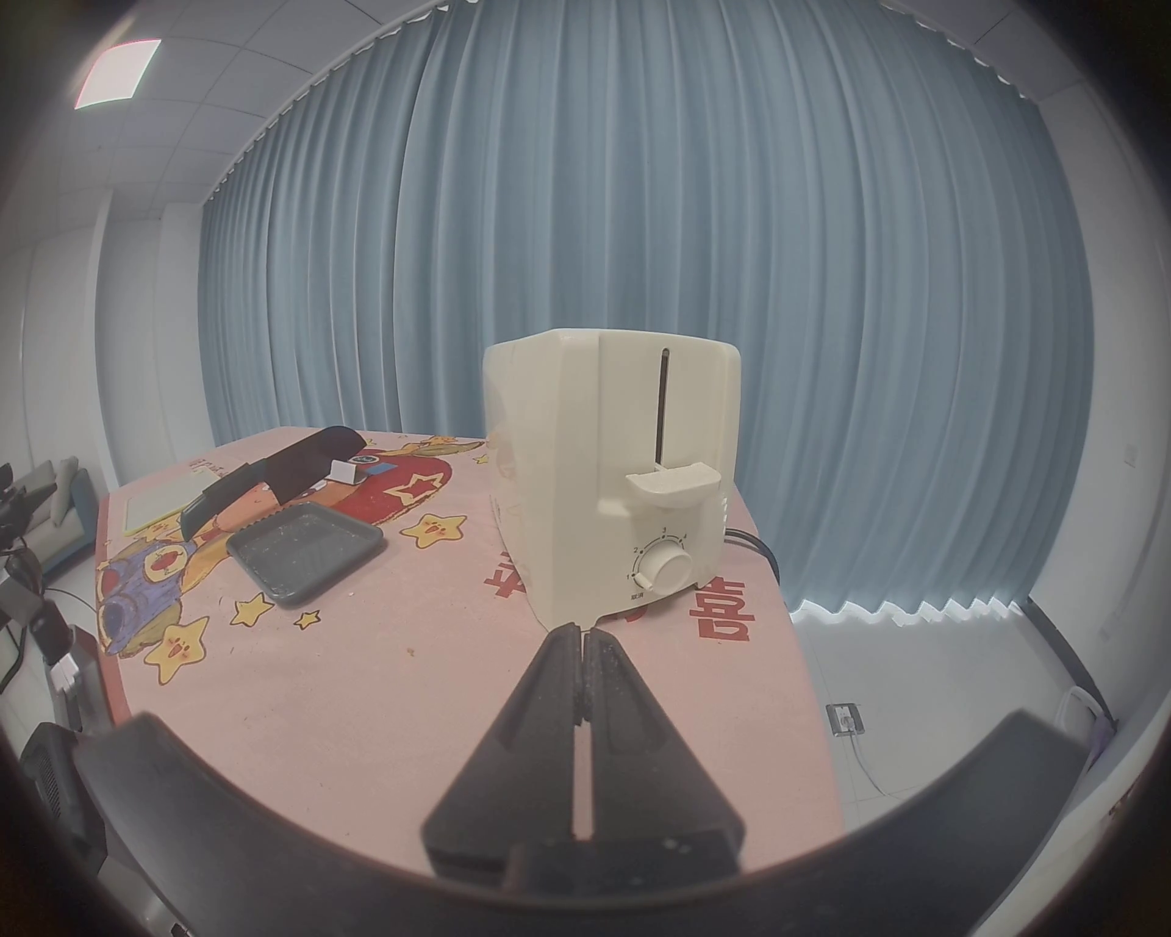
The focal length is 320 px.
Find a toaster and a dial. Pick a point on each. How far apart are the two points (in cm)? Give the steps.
Toaster: at (612, 427), depth ~ 13.9 cm
Dial: at (665, 564), depth ~ 15.7 cm
Offset in the image plane ~ 7.4 cm
Depth offset = 15.7 - 13.9 = 1.8 cm
Total distance = sqrt(offset in the image plane**2 + depth offset**2) = sqrt(7.4**2 + 1.8**2) = 7.6 cm
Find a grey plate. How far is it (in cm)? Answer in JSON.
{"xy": [302, 548], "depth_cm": 21.5}
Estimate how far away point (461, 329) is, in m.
1.036
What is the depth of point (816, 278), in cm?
69.5
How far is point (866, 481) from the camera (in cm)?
82.8
